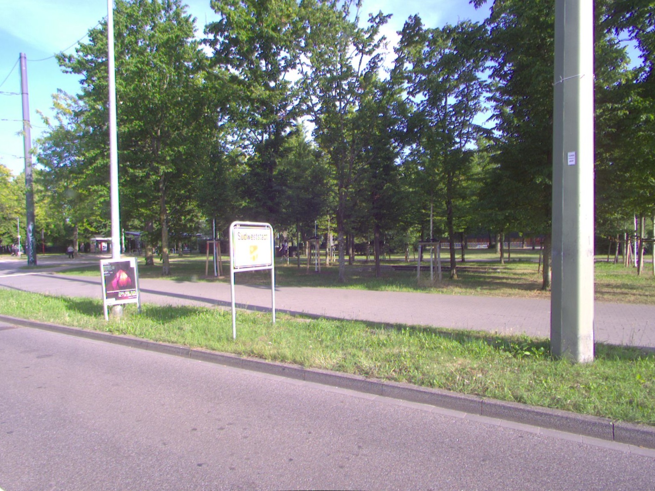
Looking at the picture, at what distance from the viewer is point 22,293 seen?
11.8 meters

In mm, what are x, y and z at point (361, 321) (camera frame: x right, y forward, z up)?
(585, 6916, -1266)

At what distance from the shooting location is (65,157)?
2095 centimetres

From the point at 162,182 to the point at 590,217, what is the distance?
54.7ft

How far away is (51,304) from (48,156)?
15869mm

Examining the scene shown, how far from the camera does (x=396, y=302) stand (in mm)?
8783

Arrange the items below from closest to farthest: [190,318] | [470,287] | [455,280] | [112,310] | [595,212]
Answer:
[595,212]
[190,318]
[112,310]
[470,287]
[455,280]

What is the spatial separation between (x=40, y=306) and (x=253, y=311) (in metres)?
5.64

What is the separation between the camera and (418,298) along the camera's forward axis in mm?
9310

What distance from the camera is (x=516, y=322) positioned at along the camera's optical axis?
6829 mm

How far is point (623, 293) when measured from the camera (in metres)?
9.84

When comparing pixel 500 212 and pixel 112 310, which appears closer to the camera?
pixel 112 310

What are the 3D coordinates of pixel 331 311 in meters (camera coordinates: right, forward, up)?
(0.08, 8.03, -1.28)

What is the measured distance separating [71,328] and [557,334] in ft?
27.4

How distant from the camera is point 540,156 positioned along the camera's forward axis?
10.1 metres

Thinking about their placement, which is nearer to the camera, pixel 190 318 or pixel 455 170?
pixel 190 318

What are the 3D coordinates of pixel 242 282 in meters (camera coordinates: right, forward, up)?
(-2.98, 14.02, -1.24)

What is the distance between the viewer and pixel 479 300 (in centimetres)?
897

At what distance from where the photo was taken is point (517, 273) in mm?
17272

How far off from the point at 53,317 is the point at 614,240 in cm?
1259

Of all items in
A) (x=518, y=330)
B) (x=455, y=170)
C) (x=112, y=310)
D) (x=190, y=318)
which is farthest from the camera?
(x=455, y=170)

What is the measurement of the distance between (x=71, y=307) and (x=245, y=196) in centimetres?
639

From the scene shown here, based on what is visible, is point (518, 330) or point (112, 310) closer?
point (518, 330)
